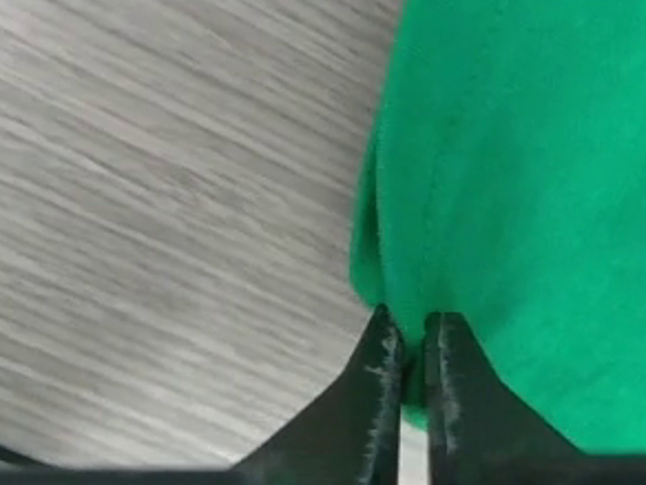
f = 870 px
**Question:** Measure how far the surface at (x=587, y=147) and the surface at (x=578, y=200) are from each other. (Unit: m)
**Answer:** 0.009 meters.

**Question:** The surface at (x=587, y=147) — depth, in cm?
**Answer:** 13.8 centimeters.

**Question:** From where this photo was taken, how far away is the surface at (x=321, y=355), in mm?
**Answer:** 157 millimeters.

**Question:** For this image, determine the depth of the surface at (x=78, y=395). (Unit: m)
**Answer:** 0.162 meters.

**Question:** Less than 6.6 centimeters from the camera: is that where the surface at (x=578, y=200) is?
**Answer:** No.

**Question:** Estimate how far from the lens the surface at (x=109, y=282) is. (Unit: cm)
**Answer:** 15.3 centimeters.

